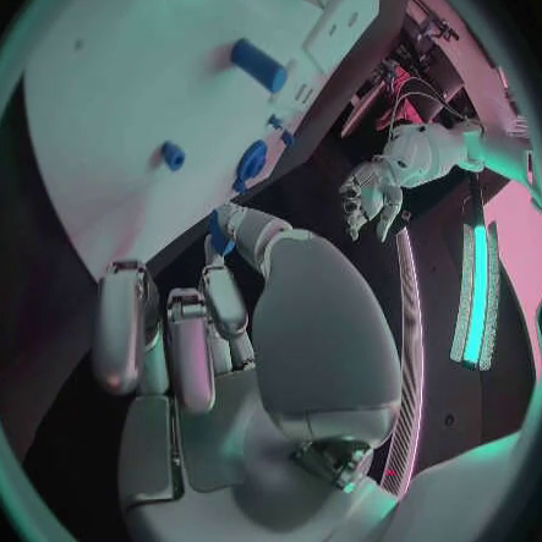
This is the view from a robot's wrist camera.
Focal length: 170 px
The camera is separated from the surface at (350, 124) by 49.2 in.
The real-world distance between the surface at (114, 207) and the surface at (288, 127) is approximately 11.7 in.
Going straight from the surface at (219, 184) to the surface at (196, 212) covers 1.9 in.
